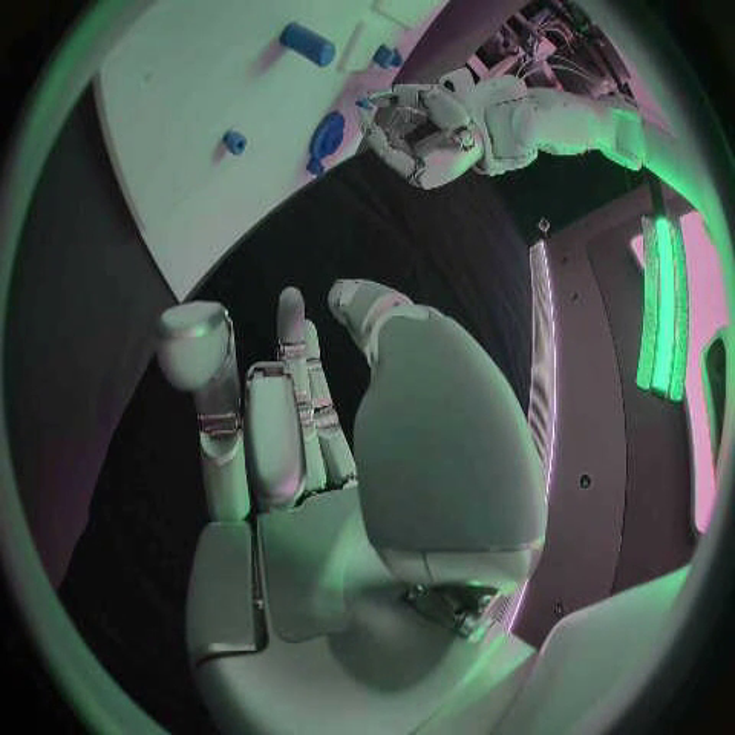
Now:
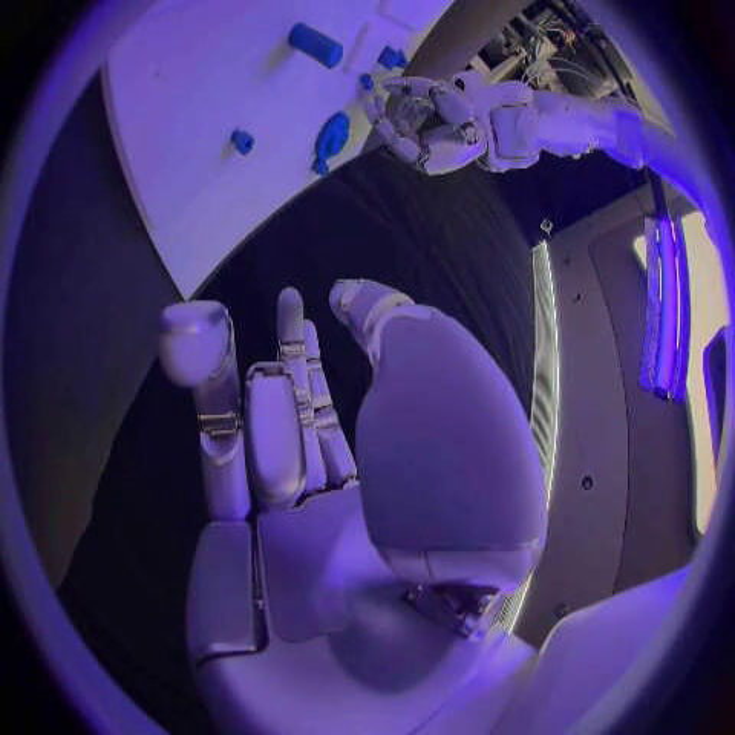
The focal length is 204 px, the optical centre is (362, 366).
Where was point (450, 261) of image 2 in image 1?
[448, 261]
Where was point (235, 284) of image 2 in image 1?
[233, 283]
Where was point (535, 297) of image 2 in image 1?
[532, 297]
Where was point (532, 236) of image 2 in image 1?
[529, 236]
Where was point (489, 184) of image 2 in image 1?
[486, 185]
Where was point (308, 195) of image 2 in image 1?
[304, 195]
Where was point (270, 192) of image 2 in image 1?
[265, 192]
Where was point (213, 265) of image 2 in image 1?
[209, 265]
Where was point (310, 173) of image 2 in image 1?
[305, 173]
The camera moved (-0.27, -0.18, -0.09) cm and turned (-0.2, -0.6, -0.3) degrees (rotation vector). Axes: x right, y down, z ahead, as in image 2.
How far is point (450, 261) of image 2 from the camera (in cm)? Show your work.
Match in image 1: (448, 261)
Lens distortion: too large to triangulate
Estimated depth: about 96.0 cm
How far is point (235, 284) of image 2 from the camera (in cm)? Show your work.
Match in image 1: (233, 283)
Lens distortion: too large to triangulate
Estimated depth: about 21.8 cm
